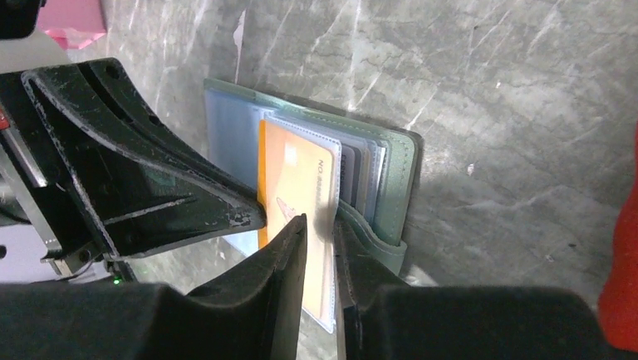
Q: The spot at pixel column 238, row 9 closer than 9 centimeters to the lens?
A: nope
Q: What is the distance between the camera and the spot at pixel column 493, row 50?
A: 10.3 centimeters
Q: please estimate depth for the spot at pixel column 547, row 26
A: 9.2 centimeters
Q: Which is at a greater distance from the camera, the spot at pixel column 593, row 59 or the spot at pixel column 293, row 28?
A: the spot at pixel column 293, row 28
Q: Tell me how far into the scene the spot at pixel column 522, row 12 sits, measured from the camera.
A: 9.5 centimeters
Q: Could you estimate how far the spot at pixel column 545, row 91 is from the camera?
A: 9.5 centimeters
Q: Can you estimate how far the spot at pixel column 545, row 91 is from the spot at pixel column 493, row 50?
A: 1.9 centimeters
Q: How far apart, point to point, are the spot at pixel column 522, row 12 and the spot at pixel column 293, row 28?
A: 10.1 centimeters
